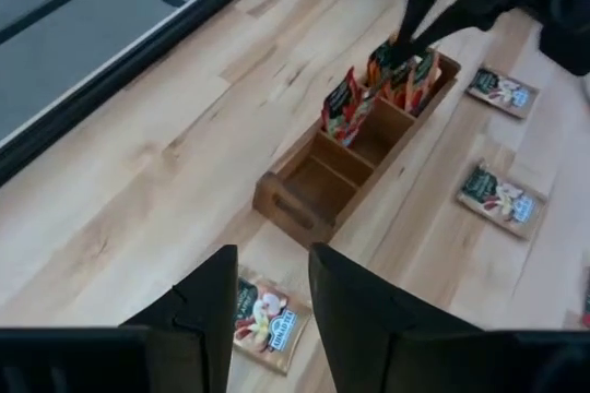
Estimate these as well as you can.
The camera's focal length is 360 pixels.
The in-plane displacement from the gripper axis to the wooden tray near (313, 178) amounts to 5.8cm right and 4.4cm down.
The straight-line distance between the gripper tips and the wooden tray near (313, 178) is 25.3cm.
